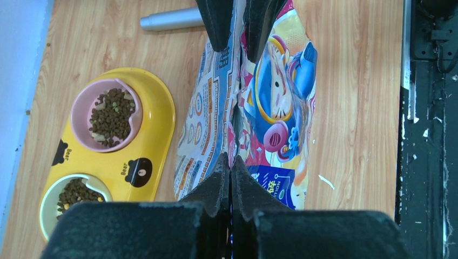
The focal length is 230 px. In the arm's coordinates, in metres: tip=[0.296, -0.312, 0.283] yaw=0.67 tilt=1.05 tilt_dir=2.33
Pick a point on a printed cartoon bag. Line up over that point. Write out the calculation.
Printed cartoon bag: pixel (281, 107)
Where the gripper would land: (255, 164)
Error right in the picture ≈ 0.036 m
Error up in the picture ≈ 0.052 m
Picture right, in the arm's axes = (cos(yaw), sin(yaw)) = (cos(0.67), sin(0.67)) = (0.784, 0.621)
Picture up, in the arm's axes = (-sin(yaw), cos(yaw)) = (-0.621, 0.784)
Move = error right × picture right + error up × picture up = 0.036 × (0.784, 0.621) + 0.052 × (-0.621, 0.784) = (-0.004, 0.063) m
New position = tip + move = (0.296, -0.312) + (-0.004, 0.063) = (0.292, -0.249) m
Length of the move = √((-0.004)² + 0.063²) = 0.063 m
Lined up to begin with (within 0.02 m)? 0.063 ≥ 0.02, so no
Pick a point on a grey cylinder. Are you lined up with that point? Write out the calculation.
Grey cylinder: pixel (169, 19)
Where the gripper would land: (255, 164)
Error right in the picture ≈ -0.157 m
Error up in the picture ≈ 0.269 m
Picture right, in the arm's axes = (cos(yaw), sin(yaw)) = (cos(0.67), sin(0.67)) = (0.784, 0.621)
Picture up, in the arm's axes = (-sin(yaw), cos(yaw)) = (-0.621, 0.784)
Move = error right × picture right + error up × picture up = -0.157 × (0.784, 0.621) + 0.269 × (-0.621, 0.784) = (-0.290, 0.113) m
New position = tip + move = (0.296, -0.312) + (-0.290, 0.113) = (0.006, -0.199) m
Length of the move = √((-0.290)² + 0.113²) = 0.311 m
Lined up (within 0.02 m)? 0.311 ≥ 0.02, so no
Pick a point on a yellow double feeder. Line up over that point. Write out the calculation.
Yellow double feeder: pixel (156, 123)
Where the gripper would land: (255, 164)
Error right in the picture ≈ -0.170 m
Error up in the picture ≈ 0.069 m
Picture right, in the arm's axes = (cos(yaw), sin(yaw)) = (cos(0.67), sin(0.67)) = (0.784, 0.621)
Picture up, in the arm's axes = (-sin(yaw), cos(yaw)) = (-0.621, 0.784)
Move = error right × picture right + error up × picture up = -0.170 × (0.784, 0.621) + 0.069 × (-0.621, 0.784) = (-0.176, -0.051) m
New position = tip + move = (0.296, -0.312) + (-0.176, -0.051) = (0.120, -0.363) m
Length of the move = √((-0.176)² + (-0.051)²) = 0.183 m
Lined up to begin with (within 0.02 m)? 0.183 ≥ 0.02, so no
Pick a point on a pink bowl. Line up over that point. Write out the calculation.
Pink bowl: pixel (110, 116)
Where the gripper would land: (255, 164)
Error right in the picture ≈ -0.253 m
Error up in the picture ≈ 0.083 m
Picture right, in the arm's axes = (cos(yaw), sin(yaw)) = (cos(0.67), sin(0.67)) = (0.784, 0.621)
Picture up, in the arm's axes = (-sin(yaw), cos(yaw)) = (-0.621, 0.784)
Move = error right × picture right + error up × picture up = -0.253 × (0.784, 0.621) + 0.083 × (-0.621, 0.784) = (-0.250, -0.092) m
New position = tip + move = (0.296, -0.312) + (-0.250, -0.092) = (0.046, -0.404) m
Length of the move = √((-0.250)² + (-0.092)²) = 0.266 m
Lined up to begin with (within 0.02 m)? 0.266 ≥ 0.02, so no
